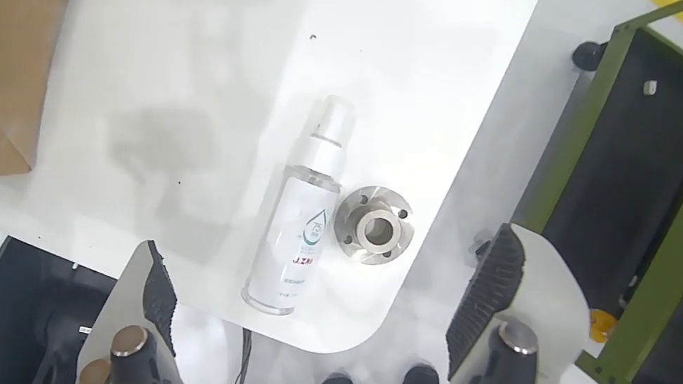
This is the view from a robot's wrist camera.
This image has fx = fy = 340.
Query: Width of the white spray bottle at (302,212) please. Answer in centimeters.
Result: Something like 4.1 cm.
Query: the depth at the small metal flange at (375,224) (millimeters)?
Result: It's 229 mm away.
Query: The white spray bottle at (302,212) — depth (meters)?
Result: About 0.212 m from the camera.
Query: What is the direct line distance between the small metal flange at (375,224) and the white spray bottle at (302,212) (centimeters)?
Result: 5.2 cm or so.
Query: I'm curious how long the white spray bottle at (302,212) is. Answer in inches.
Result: About 6.1 in.
